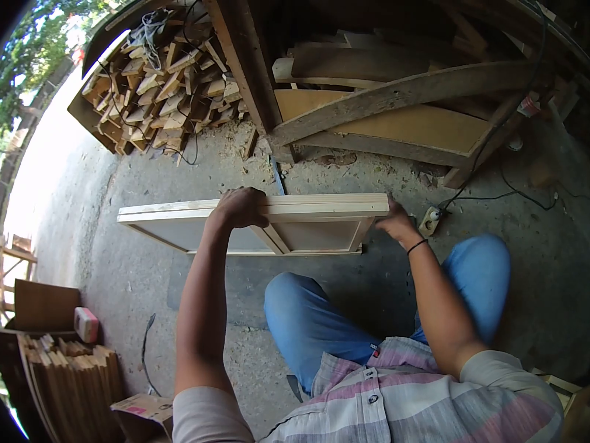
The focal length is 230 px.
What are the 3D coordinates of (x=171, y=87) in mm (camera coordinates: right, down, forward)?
(-474, -502, 666)

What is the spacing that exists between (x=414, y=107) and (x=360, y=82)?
0.164 metres

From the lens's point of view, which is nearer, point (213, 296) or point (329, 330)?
point (213, 296)

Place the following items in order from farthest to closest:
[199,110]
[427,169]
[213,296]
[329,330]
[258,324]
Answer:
[199,110] → [427,169] → [258,324] → [329,330] → [213,296]

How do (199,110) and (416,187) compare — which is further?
(199,110)

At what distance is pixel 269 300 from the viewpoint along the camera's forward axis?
0.567m

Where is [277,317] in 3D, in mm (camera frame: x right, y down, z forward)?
(-45, 231, 523)

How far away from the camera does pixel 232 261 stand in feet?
2.693

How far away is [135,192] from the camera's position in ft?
3.388

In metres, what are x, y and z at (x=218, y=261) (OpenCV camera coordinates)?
(-0.121, 0.062, 0.344)

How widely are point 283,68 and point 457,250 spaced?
0.689 metres

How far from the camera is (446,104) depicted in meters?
0.436

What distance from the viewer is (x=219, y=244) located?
34.9 cm

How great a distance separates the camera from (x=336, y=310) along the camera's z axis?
52.4 cm

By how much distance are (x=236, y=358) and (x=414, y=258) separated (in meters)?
0.722

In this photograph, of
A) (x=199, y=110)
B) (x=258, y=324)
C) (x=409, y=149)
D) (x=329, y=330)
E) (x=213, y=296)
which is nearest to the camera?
(x=213, y=296)

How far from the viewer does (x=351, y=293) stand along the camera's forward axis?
73.8 cm

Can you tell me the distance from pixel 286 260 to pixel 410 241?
1.589ft

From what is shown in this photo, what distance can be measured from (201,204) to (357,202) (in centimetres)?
32.4

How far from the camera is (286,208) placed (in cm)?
43.1

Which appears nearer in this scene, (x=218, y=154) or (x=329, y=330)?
(x=329, y=330)

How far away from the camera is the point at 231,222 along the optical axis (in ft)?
1.228

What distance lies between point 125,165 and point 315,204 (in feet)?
4.370
